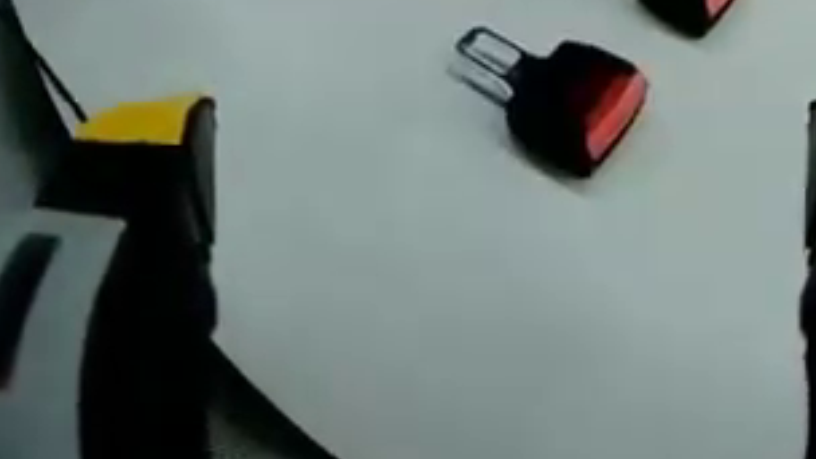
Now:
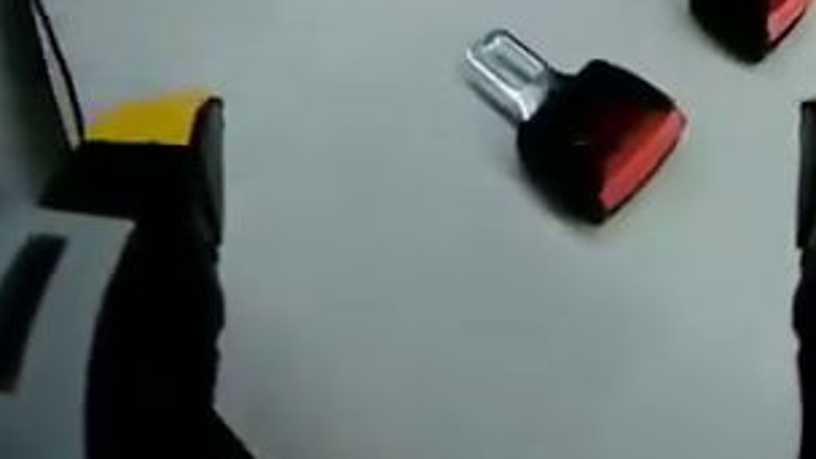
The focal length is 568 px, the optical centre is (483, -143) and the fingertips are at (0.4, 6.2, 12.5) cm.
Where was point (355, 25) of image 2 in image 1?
[346, 37]
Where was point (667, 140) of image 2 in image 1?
[635, 101]
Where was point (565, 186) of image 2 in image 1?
[550, 149]
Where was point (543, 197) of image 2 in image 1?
[531, 159]
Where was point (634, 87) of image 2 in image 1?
[603, 59]
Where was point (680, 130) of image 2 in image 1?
[645, 92]
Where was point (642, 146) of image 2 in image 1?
[616, 105]
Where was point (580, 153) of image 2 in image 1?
[562, 114]
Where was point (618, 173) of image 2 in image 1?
[599, 127]
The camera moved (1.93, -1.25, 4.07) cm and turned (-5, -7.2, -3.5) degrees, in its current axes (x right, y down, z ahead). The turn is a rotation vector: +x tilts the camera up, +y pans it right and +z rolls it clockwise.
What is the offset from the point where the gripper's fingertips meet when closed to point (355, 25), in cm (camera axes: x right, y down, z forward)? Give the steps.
In image 1: (346, 37)
Lens distortion: small
Corrected for the turn = (346, 37) rotated by (5, 7.2, 3.5) degrees = (413, -26)
Parallax in x = 413 - 355 = 58 px
Pixels from centre = 413 - 483 = -70 px
Depth = (focal length * move right - pixels from centre * move ahead) / parallax = (568 * 1.93 - (-70) * 4.07) / 58 = (1096.24 - (-284.9)) / 58 = 1381.14 / 58 = 23.8 cm
Right of the camera ~ -5.6 cm
Down from the camera ~ 7.4 cm
Offset = (right, down, depth) - fingertips = (-5.6, 7.4, 23.8) - (0.4, 6.2, 12.5) = (-6.0, 1.2, 11.3) cm
Would closing now pinch that exact spot? no
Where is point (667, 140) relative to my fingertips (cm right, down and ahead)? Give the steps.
In image 1: (635, 101)
Lens distortion: too large to triangulate
Depth by eye ~ 17.5 cm
Right of the camera ~ 6.4 cm
Down from the camera ~ 10.0 cm
Offset = (right, down, depth) - fingertips = (6.4, 10.0, 17.5) - (0.4, 6.2, 12.5) = (6.0, 3.8, 5.0) cm
Would closing now pinch that exact spot? no
